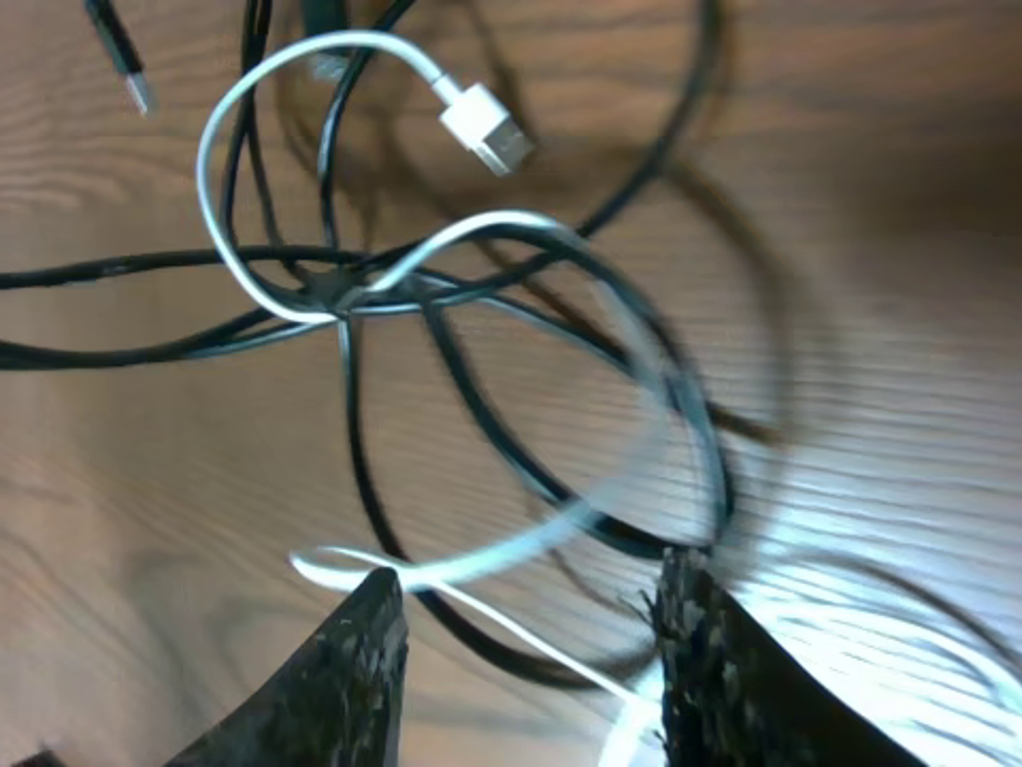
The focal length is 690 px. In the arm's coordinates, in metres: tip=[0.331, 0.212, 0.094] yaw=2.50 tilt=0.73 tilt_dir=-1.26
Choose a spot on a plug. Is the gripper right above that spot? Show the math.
Plug: pixel (475, 118)
Going straight down, the gripper lands at: (752, 507)
Offset right in the image ≈ -0.080 m
Offset up in the image ≈ 0.110 m
Image right, in the arm's axes = (cos(yaw), sin(yaw)) = (cos(2.50), sin(2.50)) = (-0.801, 0.598)
Image up, in the arm's axes = (-sin(yaw), cos(yaw)) = (-0.598, -0.801)
Move = offset right × image right + offset up × image up = -0.080 × (-0.801, 0.598) + 0.110 × (-0.598, -0.801) = (-0.002, -0.136) m
Target = tip + move = (0.331, 0.212) + (-0.002, -0.136) = (0.329, 0.076) m
Length of the move = √((-0.002)² + (-0.136)²) = 0.136 m
Lined up (within 0.02 m)? 0.136 ≥ 0.02, so no
